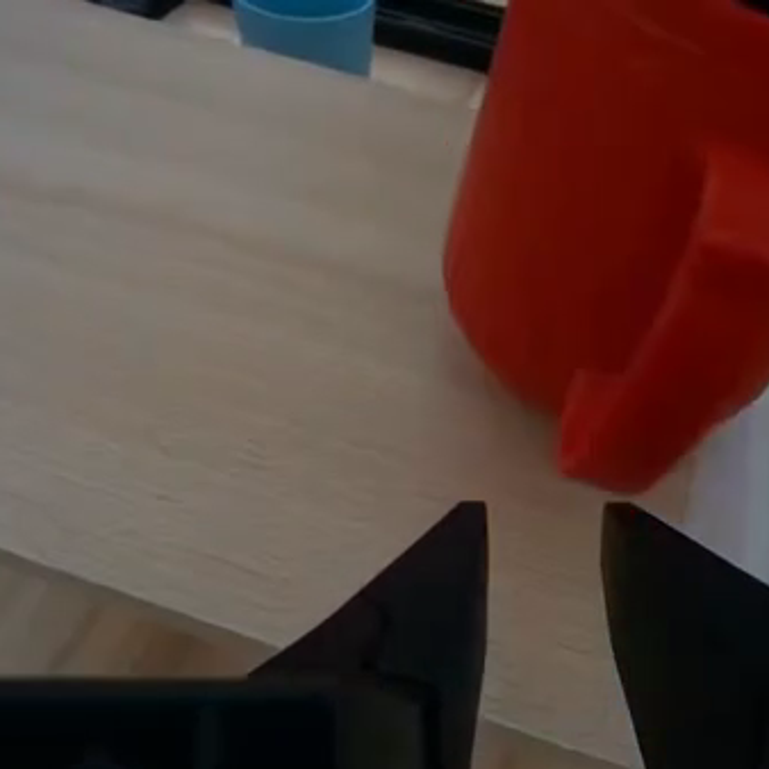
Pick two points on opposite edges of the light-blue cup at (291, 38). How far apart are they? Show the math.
True size: about 6.9 cm
Opposite edges: (242, 38), (371, 38)
Apparent size = 371 - 242 = 129 px
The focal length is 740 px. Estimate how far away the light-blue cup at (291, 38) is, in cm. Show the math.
Distance = focal length * true size / apparent size = 740 * 6.9 / 129 = 39.6 cm
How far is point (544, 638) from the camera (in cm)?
14.8
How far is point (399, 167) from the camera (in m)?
0.234
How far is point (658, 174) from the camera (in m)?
0.114
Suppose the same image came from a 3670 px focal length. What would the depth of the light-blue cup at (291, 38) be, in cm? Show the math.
Distance = focal length * true size / apparent size = 3670 * 6.9 / 129 = 196.3 cm
